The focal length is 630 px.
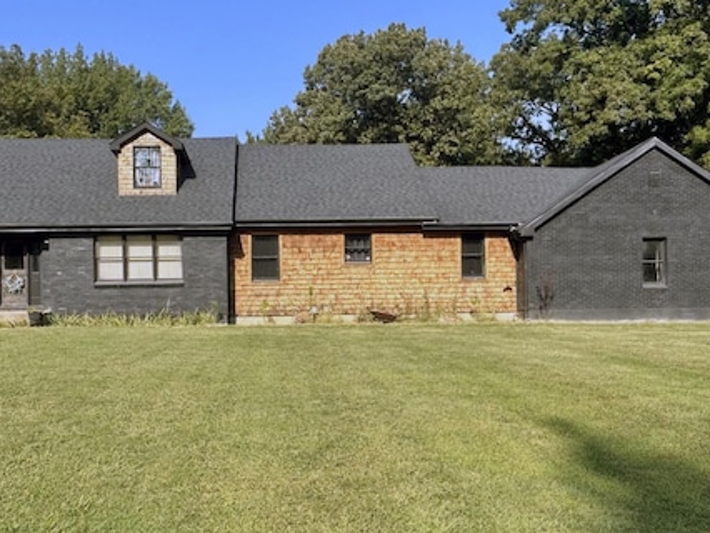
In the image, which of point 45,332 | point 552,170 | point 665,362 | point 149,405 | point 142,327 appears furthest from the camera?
point 552,170

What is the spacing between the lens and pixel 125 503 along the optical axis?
354 cm

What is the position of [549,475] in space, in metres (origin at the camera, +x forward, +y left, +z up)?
(4.29, -1.28, -1.40)

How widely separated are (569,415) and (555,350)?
5.02 meters

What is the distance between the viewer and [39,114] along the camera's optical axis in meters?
35.0

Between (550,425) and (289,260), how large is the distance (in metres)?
13.5

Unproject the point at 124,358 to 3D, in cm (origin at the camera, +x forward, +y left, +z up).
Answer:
(892, 338, -135)

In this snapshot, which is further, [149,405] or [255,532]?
[149,405]

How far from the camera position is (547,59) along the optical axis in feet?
99.7

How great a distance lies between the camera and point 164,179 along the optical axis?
1859 cm

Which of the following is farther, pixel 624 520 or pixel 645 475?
pixel 645 475

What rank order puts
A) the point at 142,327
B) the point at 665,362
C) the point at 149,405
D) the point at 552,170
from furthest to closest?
the point at 552,170
the point at 142,327
the point at 665,362
the point at 149,405

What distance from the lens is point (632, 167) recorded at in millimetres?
19380

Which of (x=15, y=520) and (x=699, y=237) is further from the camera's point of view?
(x=699, y=237)

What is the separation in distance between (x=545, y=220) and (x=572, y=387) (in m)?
12.3

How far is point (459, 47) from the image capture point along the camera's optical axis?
129 ft

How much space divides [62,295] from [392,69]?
26110mm

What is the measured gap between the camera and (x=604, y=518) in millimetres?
3649

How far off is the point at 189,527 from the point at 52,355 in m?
6.84

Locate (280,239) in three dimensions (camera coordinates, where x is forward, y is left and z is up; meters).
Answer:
(18.48, 2.20, 0.79)

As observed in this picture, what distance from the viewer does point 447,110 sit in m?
37.2

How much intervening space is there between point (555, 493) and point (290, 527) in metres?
1.70

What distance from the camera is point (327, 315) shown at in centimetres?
1834
